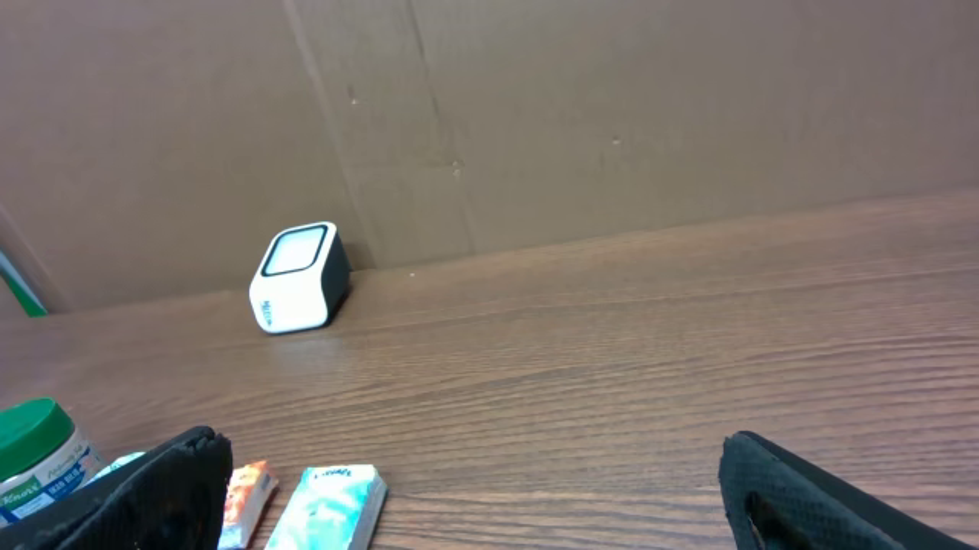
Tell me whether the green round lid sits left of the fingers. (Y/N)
Y.

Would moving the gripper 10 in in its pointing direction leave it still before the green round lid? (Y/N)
N.

